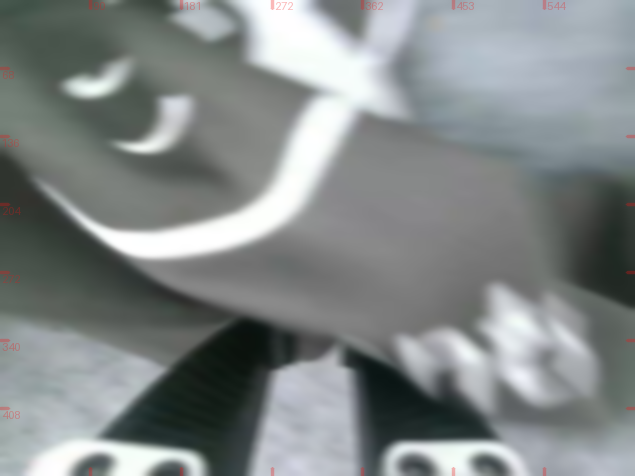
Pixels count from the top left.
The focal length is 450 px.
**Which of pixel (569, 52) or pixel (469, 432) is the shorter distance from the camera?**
Looking at pixel (569, 52) and pixel (469, 432), the camera sits closer to pixel (469, 432).

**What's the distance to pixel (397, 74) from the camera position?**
Pixel (397, 74) appears at a camera distance of 110mm.

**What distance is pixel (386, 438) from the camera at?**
The distance from the camera to pixel (386, 438) is 82mm.

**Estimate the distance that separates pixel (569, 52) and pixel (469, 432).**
Straight-line distance, pixel (569, 52) to pixel (469, 432): 89mm.

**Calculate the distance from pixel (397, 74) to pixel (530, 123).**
The distance of pixel (397, 74) from pixel (530, 123) is about 37mm.

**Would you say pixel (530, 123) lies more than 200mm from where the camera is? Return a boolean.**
false

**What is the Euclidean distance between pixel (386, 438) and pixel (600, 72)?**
Pixel (386, 438) and pixel (600, 72) sit about 99mm from each other.

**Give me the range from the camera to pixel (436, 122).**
The camera is separated from pixel (436, 122) by 115mm.

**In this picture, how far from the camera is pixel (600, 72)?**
The distance from the camera to pixel (600, 72) is 109mm.

